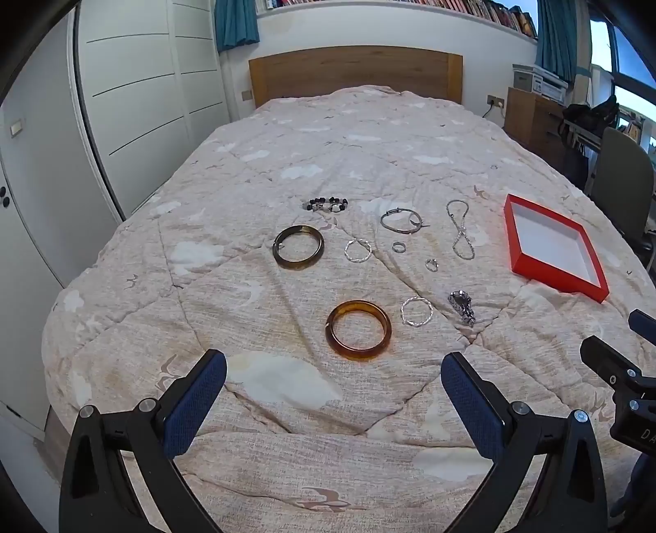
the quilt at (287,410) camera range = 8.7 inches
the empty red box at (518,250)–the quilt at (287,410) distance = 14.5 inches
depth to the empty red box at (518,250) = 11.8 inches
direct distance the point at (277,436)–the point at (326,440) = 1.8 inches
more distant: the point at (377,260) or the point at (200,155) = the point at (200,155)
the wooden headboard at (353,70) ↔ the point at (200,155) distance = 50.2 inches
the point at (277,436) distance to camera = 7.9 inches
distance from camera to the wooden headboard at (353,70) = 52.3 inches
